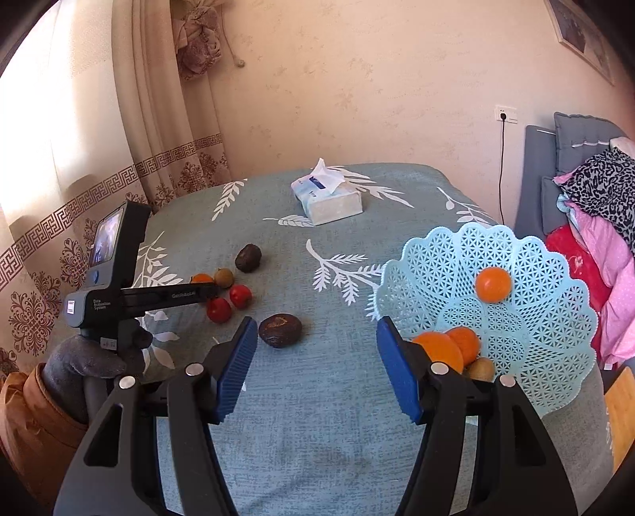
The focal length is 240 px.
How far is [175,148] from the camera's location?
724mm

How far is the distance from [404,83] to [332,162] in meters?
0.55

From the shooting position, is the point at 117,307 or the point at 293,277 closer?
the point at 117,307

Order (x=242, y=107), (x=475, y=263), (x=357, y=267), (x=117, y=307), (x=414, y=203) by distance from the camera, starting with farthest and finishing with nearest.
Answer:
1. (x=242, y=107)
2. (x=414, y=203)
3. (x=357, y=267)
4. (x=475, y=263)
5. (x=117, y=307)

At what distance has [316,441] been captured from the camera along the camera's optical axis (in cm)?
14.6

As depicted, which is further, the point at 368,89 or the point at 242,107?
the point at 242,107

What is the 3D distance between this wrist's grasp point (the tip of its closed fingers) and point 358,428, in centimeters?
9.7

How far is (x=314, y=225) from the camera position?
400 mm

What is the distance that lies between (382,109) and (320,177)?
32.79 inches

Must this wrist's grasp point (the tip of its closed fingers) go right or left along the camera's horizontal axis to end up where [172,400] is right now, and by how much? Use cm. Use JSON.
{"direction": "left", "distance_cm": 4.5}

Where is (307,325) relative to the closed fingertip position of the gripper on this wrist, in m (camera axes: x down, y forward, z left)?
(0.029, 0.113, 0.008)

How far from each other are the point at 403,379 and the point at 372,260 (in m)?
0.24

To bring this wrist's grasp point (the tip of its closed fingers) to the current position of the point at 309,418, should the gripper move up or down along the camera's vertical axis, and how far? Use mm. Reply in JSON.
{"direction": "down", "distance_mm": 86}

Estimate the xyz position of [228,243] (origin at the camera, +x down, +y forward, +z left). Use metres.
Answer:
(-0.028, 0.392, 0.144)

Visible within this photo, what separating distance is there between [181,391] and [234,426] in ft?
0.46

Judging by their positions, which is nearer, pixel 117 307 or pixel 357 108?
pixel 117 307

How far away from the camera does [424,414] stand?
59 mm

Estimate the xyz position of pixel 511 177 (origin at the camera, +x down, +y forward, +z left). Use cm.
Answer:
(-50.3, 105.0, -118.8)

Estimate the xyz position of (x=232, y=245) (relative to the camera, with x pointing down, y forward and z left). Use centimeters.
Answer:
(-2.5, 38.7, 13.5)

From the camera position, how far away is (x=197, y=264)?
0.36m

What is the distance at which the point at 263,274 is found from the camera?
1.049 ft

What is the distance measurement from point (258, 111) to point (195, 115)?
1.012 feet

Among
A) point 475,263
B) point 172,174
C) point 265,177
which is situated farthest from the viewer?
point 172,174

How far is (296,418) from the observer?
163 millimetres

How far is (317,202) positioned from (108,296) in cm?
31.4

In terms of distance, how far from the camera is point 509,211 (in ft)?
3.86

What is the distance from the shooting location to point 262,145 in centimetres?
109.4
